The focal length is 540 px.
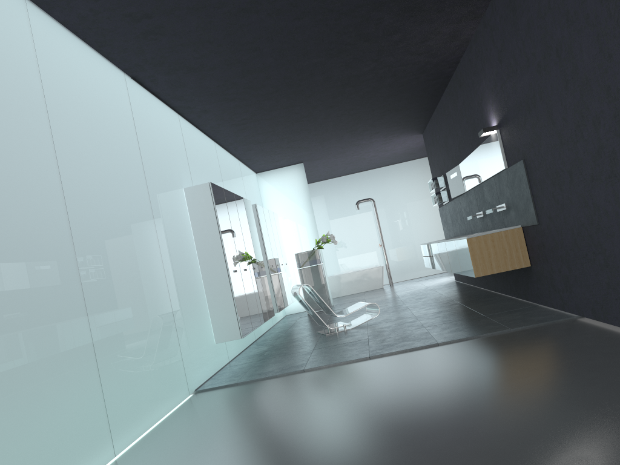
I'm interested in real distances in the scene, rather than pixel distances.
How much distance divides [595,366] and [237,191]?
8.31 meters

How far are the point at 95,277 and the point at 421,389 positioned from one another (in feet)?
9.40

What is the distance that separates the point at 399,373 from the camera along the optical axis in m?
5.03

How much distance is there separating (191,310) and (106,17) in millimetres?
3455

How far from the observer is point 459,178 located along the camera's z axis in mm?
10097

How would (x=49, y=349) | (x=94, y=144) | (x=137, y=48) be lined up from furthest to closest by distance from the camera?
(x=137, y=48), (x=94, y=144), (x=49, y=349)

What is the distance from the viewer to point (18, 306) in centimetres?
347

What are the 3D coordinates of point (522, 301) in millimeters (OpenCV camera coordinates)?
(3046, 825, 7682)

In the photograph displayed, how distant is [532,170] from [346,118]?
16.0 feet

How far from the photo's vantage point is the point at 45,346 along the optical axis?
12.0ft

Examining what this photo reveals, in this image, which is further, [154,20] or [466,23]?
[466,23]

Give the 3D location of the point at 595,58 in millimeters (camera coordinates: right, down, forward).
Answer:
(2282, -1485, 4291)

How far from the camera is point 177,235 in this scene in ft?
22.5

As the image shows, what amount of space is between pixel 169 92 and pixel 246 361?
3.84 meters

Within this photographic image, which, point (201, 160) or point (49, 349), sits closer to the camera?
point (49, 349)

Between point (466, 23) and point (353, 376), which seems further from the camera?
point (466, 23)

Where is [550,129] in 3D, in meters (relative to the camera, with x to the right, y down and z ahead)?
(2.46, -1.17, 5.49)

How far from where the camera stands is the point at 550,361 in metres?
4.37

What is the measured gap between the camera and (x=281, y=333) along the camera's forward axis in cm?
1008

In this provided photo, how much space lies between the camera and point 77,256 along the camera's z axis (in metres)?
4.33

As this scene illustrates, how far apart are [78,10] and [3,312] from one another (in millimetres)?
2880

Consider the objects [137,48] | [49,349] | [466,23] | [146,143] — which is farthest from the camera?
[466,23]

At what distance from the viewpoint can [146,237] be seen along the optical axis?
581cm
